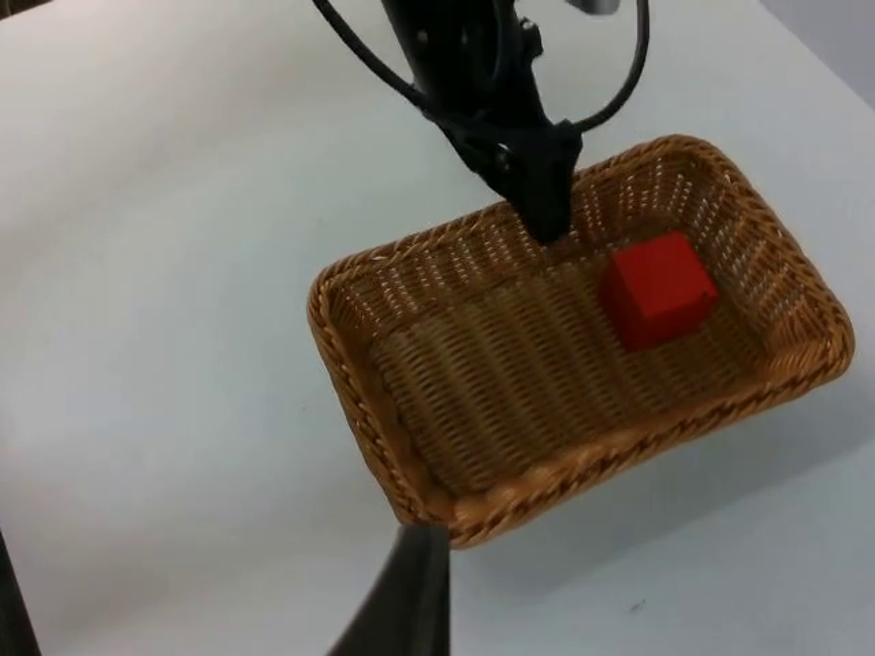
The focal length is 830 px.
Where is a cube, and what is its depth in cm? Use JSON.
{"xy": [659, 290], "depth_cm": 50.5}
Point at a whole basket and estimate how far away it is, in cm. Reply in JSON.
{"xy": [451, 412], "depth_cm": 52.8}
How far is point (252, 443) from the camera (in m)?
0.53
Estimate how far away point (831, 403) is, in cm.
54.8
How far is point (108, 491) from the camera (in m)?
0.52
